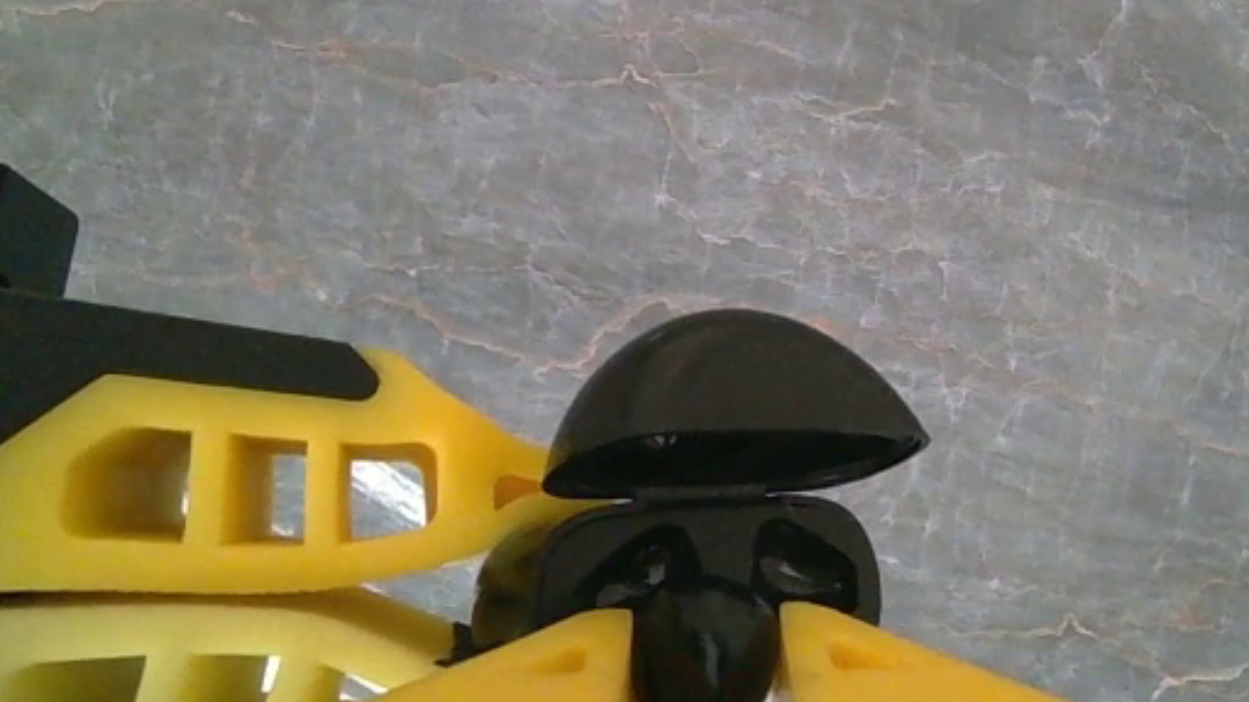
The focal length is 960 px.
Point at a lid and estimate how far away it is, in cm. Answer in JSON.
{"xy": [734, 399], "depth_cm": 9.7}
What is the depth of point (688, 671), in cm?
8.4
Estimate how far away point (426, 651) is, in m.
0.099
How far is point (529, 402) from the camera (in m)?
0.399
